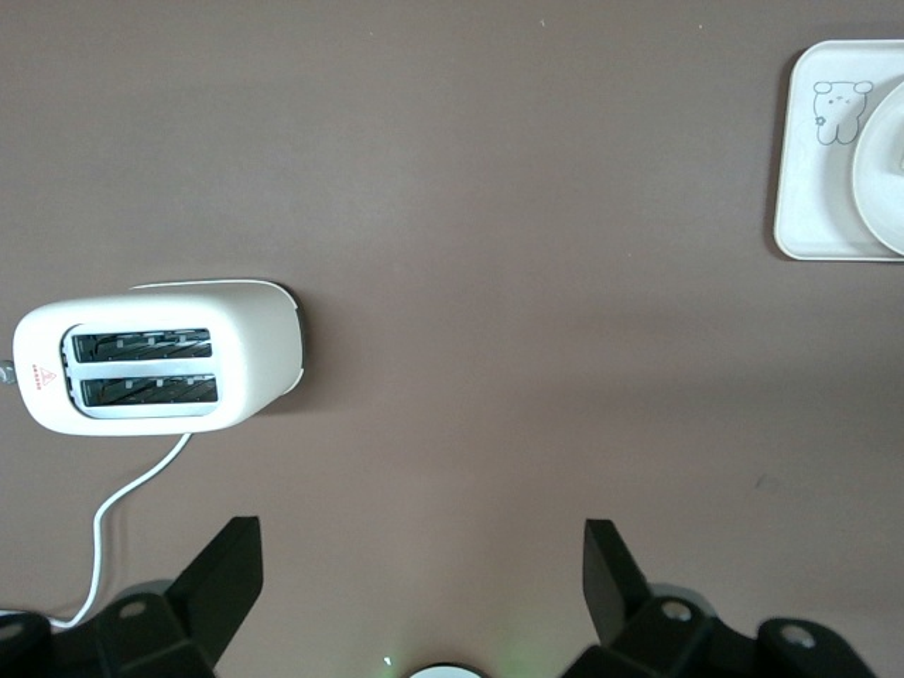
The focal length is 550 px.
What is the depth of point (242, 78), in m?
0.590
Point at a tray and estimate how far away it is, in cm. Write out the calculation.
Location: (842, 78)
Edges: (839, 41), (839, 260)
Size in the image = 260 - 41 = 219 px
True size ≈ 22.4 cm
Distance = focal length × true size / size in the image = 550 × 22.4 / 219 = 56.3 cm
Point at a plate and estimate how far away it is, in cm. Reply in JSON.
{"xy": [877, 175], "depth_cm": 58.1}
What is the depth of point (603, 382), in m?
0.635
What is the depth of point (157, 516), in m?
0.683
